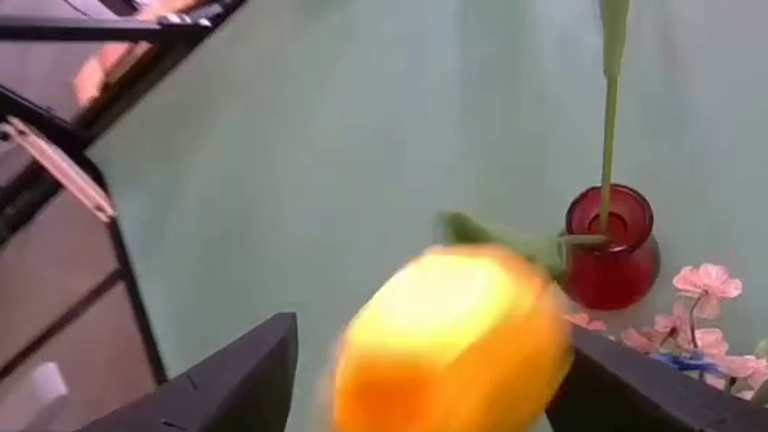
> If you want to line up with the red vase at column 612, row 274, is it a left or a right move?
right
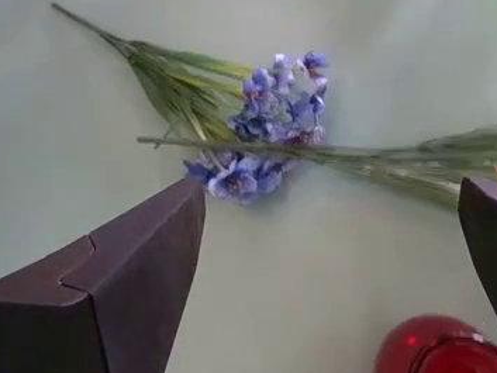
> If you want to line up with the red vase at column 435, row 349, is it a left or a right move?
right
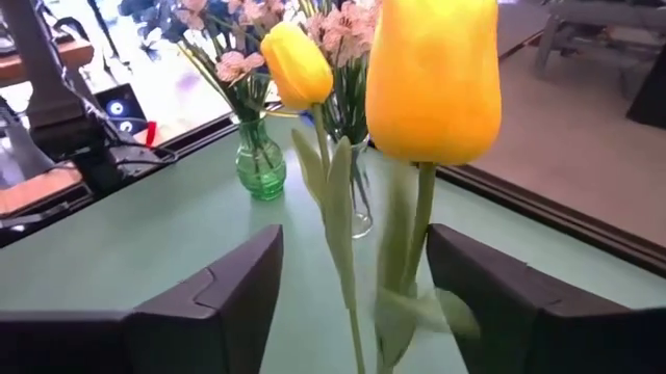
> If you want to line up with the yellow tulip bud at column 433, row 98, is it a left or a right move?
right
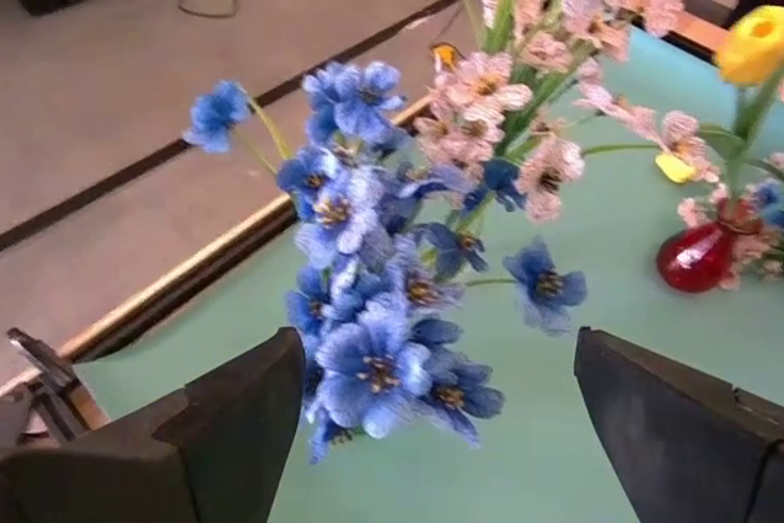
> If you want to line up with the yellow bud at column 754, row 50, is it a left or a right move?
right
